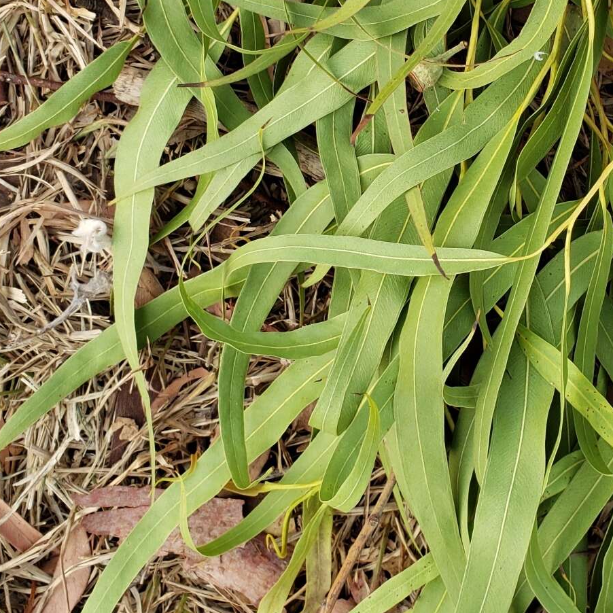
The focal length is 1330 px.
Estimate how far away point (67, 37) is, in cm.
51.1
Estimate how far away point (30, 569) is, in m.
0.518
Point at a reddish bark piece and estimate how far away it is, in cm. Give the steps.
Pixel: (202, 529)
Edges: (85, 497), (278, 576)
Apparent size = sqrt((278 - 85)**2 + (576 - 497)**2) = 209 px
Physical size ~ 8.1 cm
Distance = focal length * physical size / apparent size = 1330 * 8.1 / 209 = 51.5 cm
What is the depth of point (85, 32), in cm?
51.2
